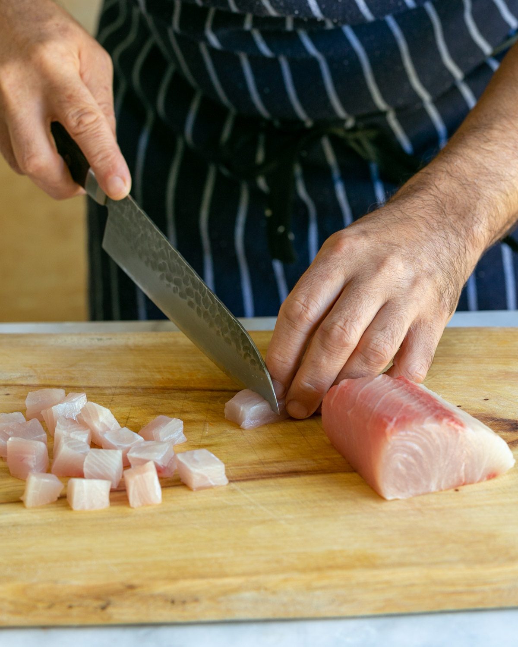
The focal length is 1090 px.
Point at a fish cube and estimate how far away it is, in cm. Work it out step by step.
Location: (200, 469)
Edge pixels: (176, 460), (228, 479)
Size in pixels = √((228 − 176)² + (479 − 460)²) = 55 px
Physical size ≈ 3.1 cm
Depth = focal length × physical size / size in pixels = 1090 × 3.1 / 55 = 61.4 cm
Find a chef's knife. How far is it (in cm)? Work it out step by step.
Location: (170, 279)
Edge pixels: (51, 127), (276, 411)
Size in pixels = √((276 − 51)² + (411 − 127)²) = 362 px
Physical size ≈ 24.3 cm
Depth = focal length × physical size / size in pixels = 1090 × 24.3 / 362 = 73.2 cm
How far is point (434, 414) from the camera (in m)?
0.611
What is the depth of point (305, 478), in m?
0.623
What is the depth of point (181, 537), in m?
0.581
